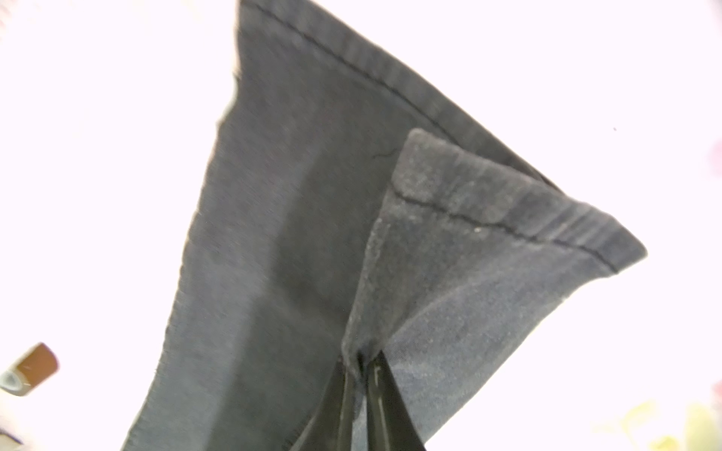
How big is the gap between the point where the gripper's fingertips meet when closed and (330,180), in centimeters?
9.7

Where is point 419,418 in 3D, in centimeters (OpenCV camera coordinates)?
(4.1, 12.0, 16.7)

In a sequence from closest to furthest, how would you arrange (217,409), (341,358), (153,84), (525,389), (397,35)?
1. (341,358)
2. (397,35)
3. (153,84)
4. (525,389)
5. (217,409)

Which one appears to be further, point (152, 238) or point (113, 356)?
point (113, 356)

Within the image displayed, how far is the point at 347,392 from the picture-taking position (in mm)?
78

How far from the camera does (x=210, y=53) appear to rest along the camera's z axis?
0.476 ft

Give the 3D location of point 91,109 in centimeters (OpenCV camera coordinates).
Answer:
(-17.9, -7.1, 17.0)

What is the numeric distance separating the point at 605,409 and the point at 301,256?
0.251 metres

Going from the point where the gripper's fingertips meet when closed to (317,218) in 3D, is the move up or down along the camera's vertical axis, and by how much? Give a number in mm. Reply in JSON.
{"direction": "up", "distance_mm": 53}

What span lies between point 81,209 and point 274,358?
18.9 cm

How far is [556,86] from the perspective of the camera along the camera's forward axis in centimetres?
12.9

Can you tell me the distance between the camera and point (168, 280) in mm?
207

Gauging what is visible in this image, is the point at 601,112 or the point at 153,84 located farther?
the point at 153,84

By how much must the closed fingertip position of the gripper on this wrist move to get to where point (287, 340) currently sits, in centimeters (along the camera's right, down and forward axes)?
(-5.7, 3.9, 11.1)

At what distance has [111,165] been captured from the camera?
0.591ft

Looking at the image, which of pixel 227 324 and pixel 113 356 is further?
pixel 113 356

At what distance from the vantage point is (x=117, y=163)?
0.179 m

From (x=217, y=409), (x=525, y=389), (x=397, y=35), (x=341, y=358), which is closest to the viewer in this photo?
(x=341, y=358)

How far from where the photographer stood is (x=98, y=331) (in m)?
0.243

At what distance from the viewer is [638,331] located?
0.542 feet

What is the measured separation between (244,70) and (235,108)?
2.0cm

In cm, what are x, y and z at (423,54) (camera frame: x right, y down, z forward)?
(3.4, -8.1, 13.1)

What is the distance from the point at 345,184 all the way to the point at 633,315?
0.658ft

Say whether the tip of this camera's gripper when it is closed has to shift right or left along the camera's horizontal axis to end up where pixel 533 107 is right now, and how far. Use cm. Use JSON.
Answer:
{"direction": "right", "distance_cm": 9.2}

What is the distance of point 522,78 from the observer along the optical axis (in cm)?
12.9

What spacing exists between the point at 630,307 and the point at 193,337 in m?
0.326

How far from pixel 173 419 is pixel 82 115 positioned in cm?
27.8
